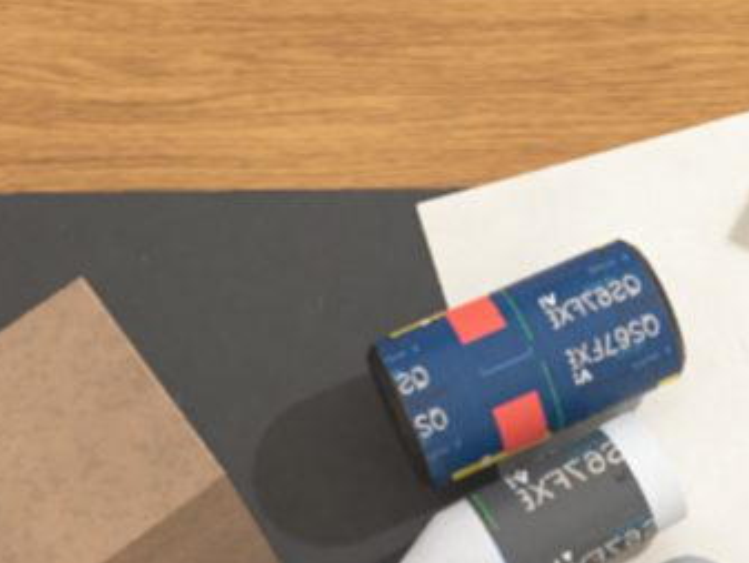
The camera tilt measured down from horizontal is 69 degrees.
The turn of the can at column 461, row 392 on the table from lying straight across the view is 23 degrees.
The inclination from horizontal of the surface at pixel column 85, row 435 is 0 degrees.
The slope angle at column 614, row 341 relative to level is 28 degrees.
